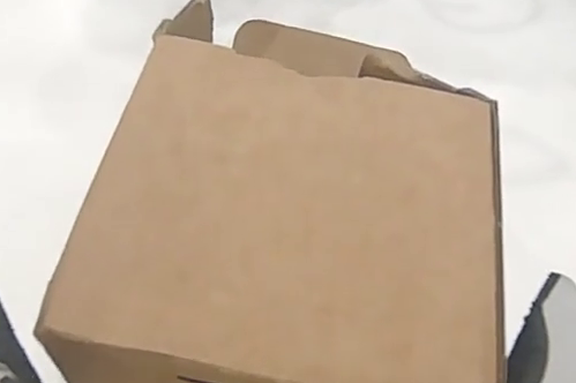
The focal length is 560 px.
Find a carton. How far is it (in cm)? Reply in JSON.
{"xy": [283, 242], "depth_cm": 10.0}
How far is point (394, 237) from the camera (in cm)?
10.2
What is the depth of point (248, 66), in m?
0.12
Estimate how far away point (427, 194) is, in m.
0.11
